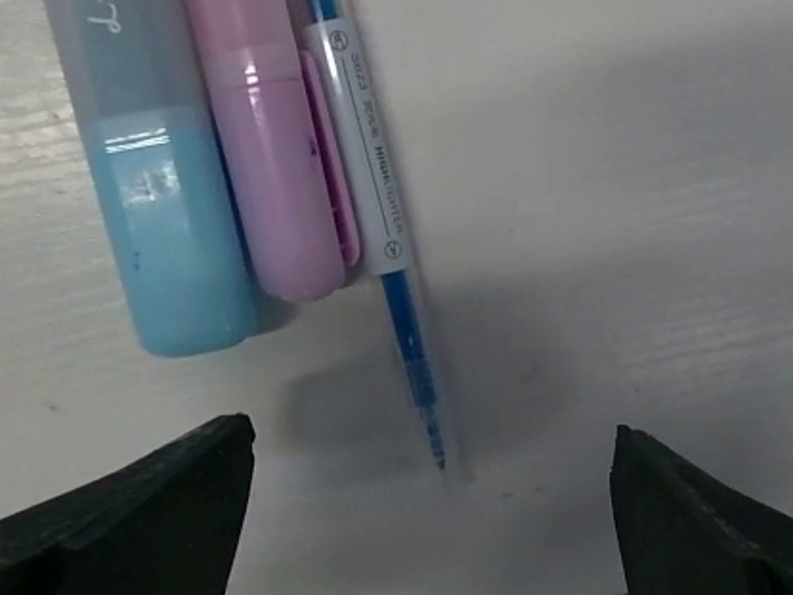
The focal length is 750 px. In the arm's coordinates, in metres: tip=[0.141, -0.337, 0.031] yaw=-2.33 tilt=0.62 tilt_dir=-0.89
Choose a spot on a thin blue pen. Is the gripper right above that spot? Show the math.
Thin blue pen: at (331, 35)
Going straight down, the gripper lands at: (422, 409)
Error right in the picture ≈ -0.017 m
Error up in the picture ≈ 0.076 m
Picture right, in the arm's axes = (cos(yaw), sin(yaw)) = (cos(-2.33), sin(-2.33)) = (-0.688, -0.725)
Picture up, in the arm's axes = (-sin(yaw), cos(yaw)) = (0.725, -0.688)
Move = error right × picture right + error up × picture up = -0.017 × (-0.688, -0.725) + 0.076 × (0.725, -0.688) = (0.067, -0.040) m
Target = tip + move = (0.141, -0.337) + (0.067, -0.040) = (0.208, -0.377) m
Distance to move = √(0.067² + (-0.040)²) = 0.078 m
Lined up (within 0.02 m)? 0.078 ≥ 0.02, so no
